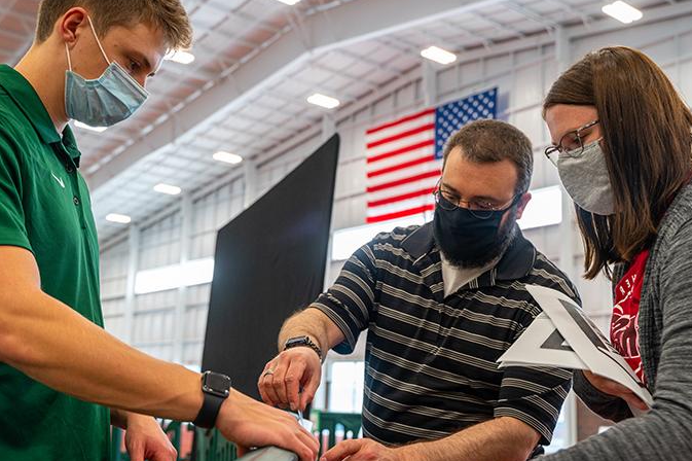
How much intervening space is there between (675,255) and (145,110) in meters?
21.0

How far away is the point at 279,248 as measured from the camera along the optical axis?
4.72 meters

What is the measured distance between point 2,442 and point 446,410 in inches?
44.8

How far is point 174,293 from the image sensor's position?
87.0ft

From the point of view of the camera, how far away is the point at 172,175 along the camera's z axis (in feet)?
82.7

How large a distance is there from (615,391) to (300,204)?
3155 millimetres

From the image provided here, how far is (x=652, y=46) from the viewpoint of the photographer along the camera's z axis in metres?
15.5

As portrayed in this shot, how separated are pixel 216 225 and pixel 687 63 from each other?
1467 cm

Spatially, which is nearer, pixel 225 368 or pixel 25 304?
pixel 25 304

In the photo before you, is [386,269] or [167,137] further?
[167,137]

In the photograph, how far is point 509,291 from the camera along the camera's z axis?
7.22 feet

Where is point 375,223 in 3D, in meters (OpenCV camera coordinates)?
(0.68, -0.15, 18.75)

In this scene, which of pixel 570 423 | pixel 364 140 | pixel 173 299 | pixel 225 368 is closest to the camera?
pixel 225 368

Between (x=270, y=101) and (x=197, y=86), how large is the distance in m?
1.86

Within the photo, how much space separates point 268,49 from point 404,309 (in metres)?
16.2

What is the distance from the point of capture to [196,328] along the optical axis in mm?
24915

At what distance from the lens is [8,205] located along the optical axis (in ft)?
4.08

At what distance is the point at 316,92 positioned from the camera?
66.7ft

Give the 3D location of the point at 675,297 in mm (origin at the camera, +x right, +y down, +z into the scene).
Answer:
(452, 93, 1138)

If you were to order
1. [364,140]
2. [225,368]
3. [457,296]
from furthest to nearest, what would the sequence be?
[364,140], [225,368], [457,296]

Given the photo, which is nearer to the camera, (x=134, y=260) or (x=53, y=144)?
(x=53, y=144)

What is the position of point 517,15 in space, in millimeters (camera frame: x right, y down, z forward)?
(3436, -4293, 16573)

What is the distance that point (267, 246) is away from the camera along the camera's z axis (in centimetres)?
496
